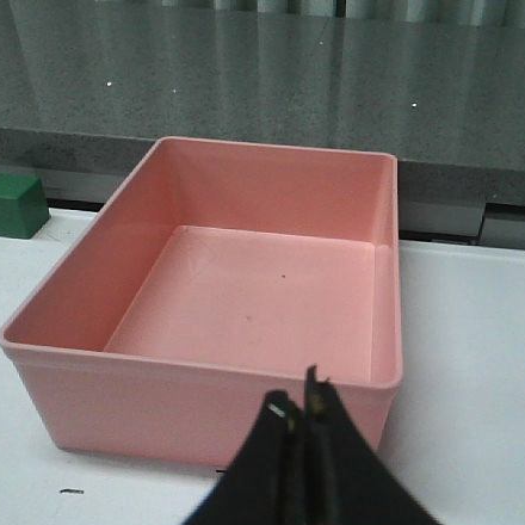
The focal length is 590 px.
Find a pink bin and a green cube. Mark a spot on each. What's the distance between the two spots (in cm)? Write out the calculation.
Pink bin: at (238, 265), depth ≈ 58.7 cm
Green cube: at (12, 205), depth ≈ 59.8 cm
Gap in the image plane ≈ 23.6 cm
Depth gap = 59.8 - 58.7 = 1.1 cm
Straight-line distance = √(gap in the image plane² + depth gap²) = √(23.6² + 1.1²) = 23.6 cm
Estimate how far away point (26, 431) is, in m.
0.419
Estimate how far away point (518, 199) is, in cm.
59.6
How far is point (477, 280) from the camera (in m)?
0.581
